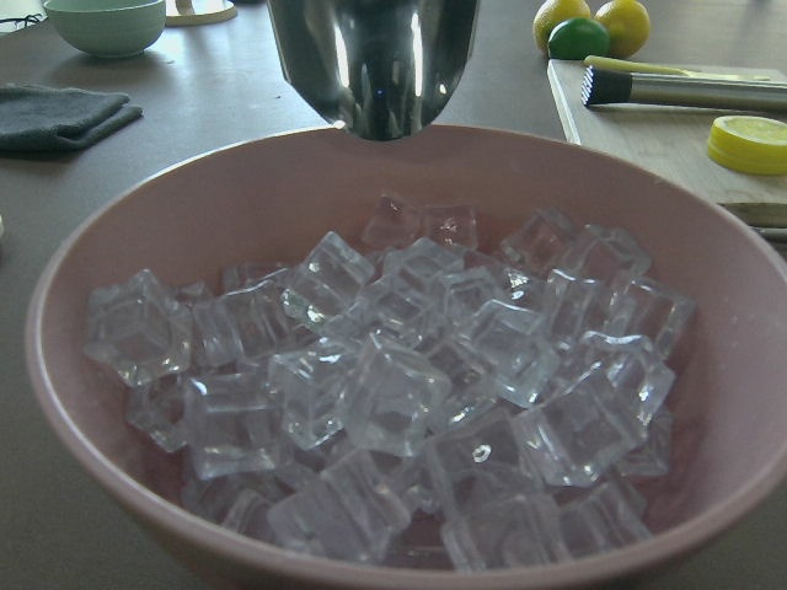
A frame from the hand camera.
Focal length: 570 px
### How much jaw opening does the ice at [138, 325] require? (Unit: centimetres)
3.3 centimetres

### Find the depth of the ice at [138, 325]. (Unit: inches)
6.8 inches

